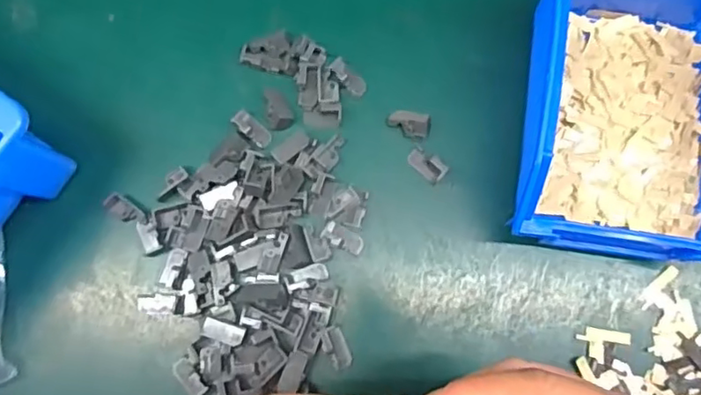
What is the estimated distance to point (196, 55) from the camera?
0.326 metres

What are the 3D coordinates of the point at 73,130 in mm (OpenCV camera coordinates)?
(-151, -36, 318)

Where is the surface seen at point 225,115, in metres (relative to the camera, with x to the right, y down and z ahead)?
(-0.068, -0.045, 0.318)

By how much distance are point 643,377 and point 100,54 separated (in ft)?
1.097

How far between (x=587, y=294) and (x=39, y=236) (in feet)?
0.939

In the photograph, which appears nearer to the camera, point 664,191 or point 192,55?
point 664,191

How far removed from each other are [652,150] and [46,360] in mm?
328

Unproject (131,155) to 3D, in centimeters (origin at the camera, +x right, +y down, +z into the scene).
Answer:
(-11.8, -2.3, 31.6)

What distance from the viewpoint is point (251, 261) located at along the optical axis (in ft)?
0.972

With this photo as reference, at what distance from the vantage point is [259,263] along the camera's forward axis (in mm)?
294

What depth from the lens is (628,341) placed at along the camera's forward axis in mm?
294

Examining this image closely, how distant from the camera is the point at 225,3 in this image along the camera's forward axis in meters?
0.332

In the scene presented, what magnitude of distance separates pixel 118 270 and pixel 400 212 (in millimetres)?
150

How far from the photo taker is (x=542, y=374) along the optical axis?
0.619 feet

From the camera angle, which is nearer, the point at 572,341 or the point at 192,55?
the point at 572,341

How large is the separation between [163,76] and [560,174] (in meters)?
0.221

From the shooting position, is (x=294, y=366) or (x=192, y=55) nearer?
(x=294, y=366)

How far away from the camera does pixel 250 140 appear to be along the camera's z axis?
1.021 feet

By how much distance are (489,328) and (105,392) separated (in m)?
0.198

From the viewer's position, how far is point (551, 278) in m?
0.301

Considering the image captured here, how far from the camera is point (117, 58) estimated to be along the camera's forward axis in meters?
0.328
